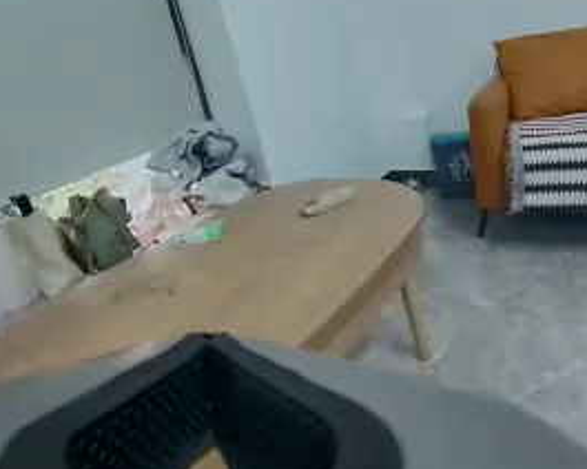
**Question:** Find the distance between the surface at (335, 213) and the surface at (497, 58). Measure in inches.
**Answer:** My estimate is 47.8 inches.

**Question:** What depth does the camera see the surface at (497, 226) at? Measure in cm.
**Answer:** Estimated at 134.5 centimeters.

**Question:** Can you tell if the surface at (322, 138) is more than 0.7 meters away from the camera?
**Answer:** Yes

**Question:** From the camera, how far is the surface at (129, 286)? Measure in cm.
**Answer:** It's roughly 58.6 centimeters from the lens.

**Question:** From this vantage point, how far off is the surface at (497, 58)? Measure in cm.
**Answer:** 128.1 centimeters from the camera.

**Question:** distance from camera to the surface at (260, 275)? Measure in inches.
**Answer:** Depth: 21.6 inches.

